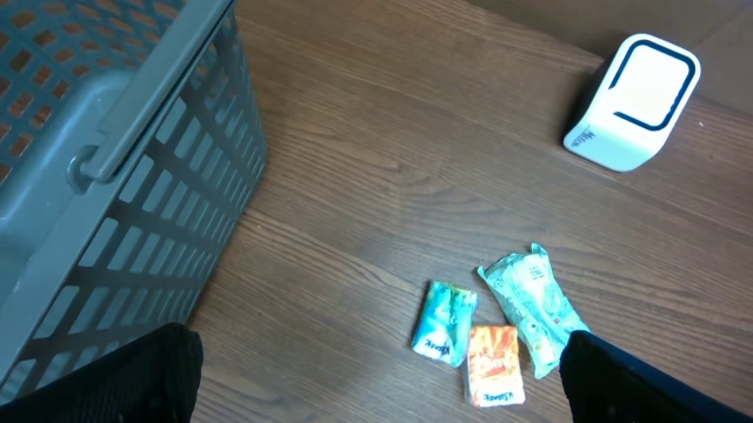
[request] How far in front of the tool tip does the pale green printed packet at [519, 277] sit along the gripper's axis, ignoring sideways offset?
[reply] 263 mm.
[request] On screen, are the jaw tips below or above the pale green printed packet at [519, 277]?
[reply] Below.
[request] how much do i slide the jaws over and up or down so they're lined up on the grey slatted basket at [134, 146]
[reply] Left 103 mm and up 26 mm.
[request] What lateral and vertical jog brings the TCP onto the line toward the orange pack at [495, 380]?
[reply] Right 116 mm and down 240 mm.
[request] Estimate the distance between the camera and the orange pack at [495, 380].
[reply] 374 mm.
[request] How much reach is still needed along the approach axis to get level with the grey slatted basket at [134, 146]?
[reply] 87 mm.
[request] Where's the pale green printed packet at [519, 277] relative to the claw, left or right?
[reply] Right.
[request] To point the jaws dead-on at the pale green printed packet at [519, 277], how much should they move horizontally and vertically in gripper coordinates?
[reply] Right 150 mm and down 168 mm.
